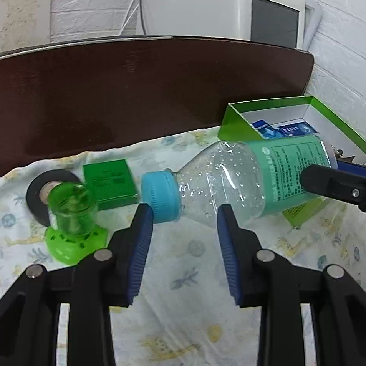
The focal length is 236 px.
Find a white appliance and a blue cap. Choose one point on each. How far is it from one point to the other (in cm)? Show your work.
White appliance: at (219, 4), depth ≈ 35.1 cm
Blue cap: at (161, 194), depth ≈ 12.0 cm
Offset in the image plane ≈ 28.7 cm
Depth offset = 35.1 − 12.0 = 23.1 cm
Total distance = √(offset in the image plane² + depth offset²) = √(28.7² + 23.1²) = 36.8 cm
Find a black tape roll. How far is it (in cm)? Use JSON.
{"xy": [38, 188], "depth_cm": 23.6}
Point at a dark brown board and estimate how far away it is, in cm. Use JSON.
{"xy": [73, 100], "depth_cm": 23.5}
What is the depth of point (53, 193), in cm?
17.4
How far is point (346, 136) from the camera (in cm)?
43.8
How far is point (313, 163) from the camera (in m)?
0.148
